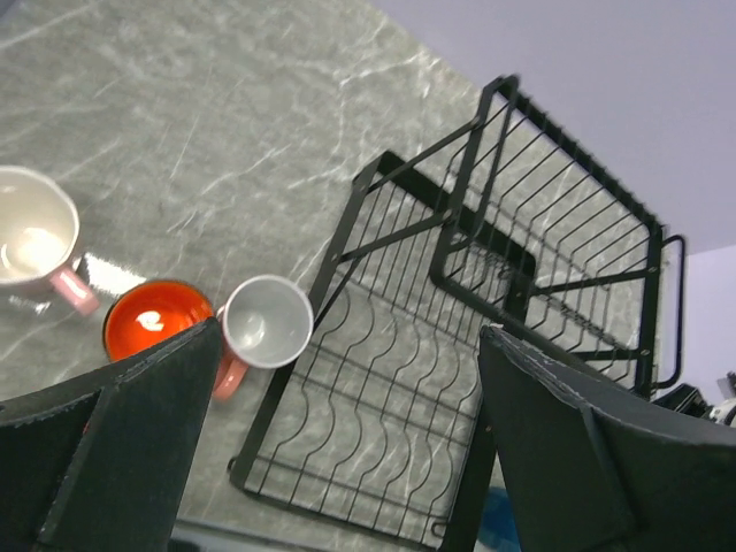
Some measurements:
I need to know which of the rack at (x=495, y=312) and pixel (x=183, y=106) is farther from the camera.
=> pixel (x=183, y=106)
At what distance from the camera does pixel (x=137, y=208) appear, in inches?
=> 18.0
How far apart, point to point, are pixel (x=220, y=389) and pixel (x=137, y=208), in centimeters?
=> 20.9
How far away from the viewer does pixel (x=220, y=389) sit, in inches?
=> 15.4
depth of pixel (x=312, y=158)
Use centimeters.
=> 56.7
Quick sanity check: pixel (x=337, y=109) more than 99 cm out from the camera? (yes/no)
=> No.
